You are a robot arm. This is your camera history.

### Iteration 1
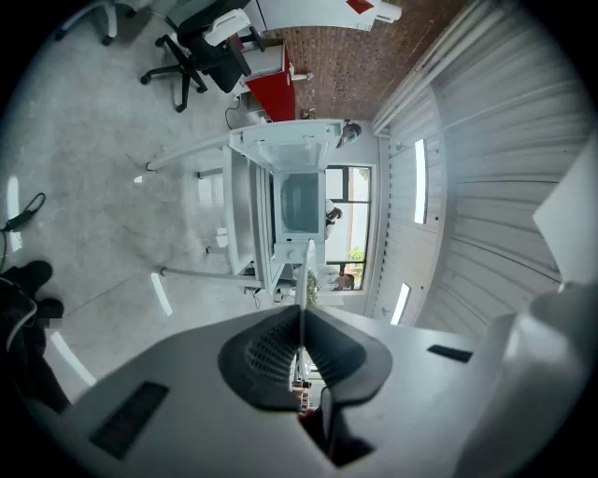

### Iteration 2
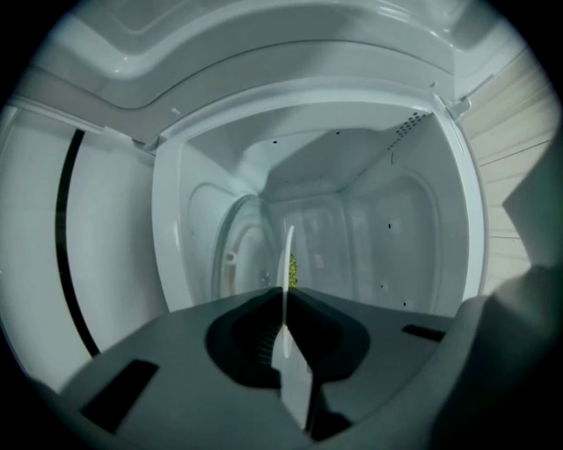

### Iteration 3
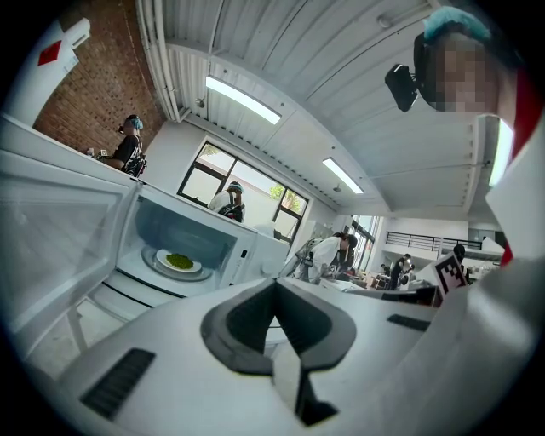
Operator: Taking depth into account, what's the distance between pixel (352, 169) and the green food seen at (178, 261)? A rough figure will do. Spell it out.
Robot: two hundred ninety centimetres
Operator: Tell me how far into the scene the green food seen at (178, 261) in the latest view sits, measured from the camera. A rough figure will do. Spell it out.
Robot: thirty-four centimetres
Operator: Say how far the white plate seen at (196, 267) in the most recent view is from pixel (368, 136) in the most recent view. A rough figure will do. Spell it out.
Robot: two hundred thirty-eight centimetres
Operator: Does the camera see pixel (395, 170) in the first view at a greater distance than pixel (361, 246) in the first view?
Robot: no
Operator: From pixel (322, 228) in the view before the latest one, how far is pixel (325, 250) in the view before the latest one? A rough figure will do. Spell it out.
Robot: five centimetres
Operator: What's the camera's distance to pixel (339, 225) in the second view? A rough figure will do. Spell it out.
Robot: twenty-eight centimetres
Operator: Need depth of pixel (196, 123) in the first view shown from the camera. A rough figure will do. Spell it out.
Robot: eighty centimetres
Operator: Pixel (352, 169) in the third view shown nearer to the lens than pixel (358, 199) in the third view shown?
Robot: yes
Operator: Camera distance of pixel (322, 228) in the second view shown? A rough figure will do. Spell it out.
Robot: twenty-eight centimetres
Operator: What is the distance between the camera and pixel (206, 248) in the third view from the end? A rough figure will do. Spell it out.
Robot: one hundred nine centimetres
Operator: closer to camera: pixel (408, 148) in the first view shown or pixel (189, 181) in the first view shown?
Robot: pixel (189, 181) in the first view shown
